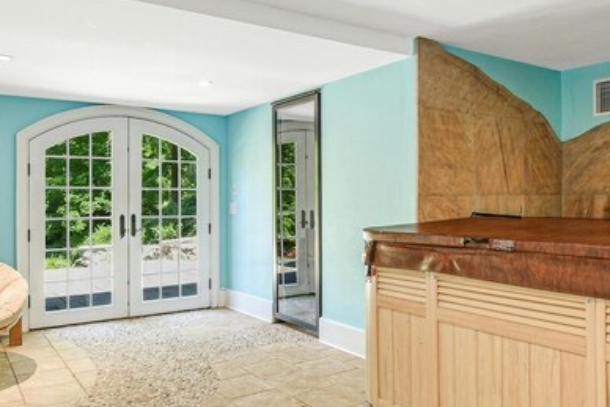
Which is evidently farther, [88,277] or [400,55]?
[88,277]

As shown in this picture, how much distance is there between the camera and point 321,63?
386cm

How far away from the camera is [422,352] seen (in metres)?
2.69

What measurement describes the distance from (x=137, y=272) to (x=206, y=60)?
2.70m

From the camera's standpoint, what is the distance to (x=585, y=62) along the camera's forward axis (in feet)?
14.5

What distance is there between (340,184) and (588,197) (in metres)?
2.15

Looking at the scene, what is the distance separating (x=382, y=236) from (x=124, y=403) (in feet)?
6.17

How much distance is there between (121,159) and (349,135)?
99.2 inches

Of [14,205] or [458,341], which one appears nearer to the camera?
[458,341]

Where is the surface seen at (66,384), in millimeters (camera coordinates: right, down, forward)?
(-1626, 1234, 3522)

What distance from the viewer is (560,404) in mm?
2084

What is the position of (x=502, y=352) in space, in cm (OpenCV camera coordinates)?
(88, 66, 230)

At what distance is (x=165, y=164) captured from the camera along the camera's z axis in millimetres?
5652

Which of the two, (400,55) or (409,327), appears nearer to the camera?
(409,327)

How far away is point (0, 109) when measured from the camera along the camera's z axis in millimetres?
4857

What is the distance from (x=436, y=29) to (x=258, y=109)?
2.42 metres

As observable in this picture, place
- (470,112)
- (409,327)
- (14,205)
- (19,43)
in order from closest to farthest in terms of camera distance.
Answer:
(409,327)
(19,43)
(470,112)
(14,205)

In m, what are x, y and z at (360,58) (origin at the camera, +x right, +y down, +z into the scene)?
(0.40, -1.05, 3.76)

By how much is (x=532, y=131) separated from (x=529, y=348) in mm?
2711

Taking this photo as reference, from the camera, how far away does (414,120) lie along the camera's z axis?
372 centimetres

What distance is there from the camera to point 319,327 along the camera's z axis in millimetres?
4544

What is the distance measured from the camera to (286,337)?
468 centimetres

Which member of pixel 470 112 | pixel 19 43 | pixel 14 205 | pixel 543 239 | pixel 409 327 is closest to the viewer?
pixel 543 239
